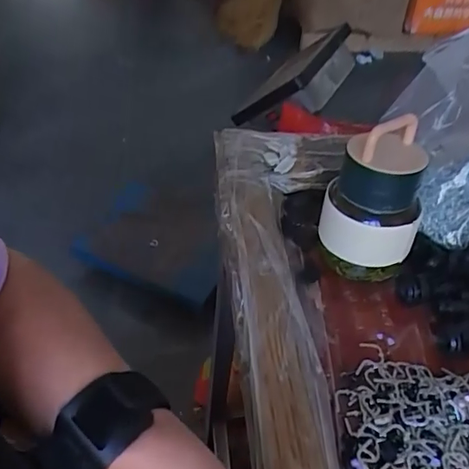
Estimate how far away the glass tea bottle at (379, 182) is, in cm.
39.9
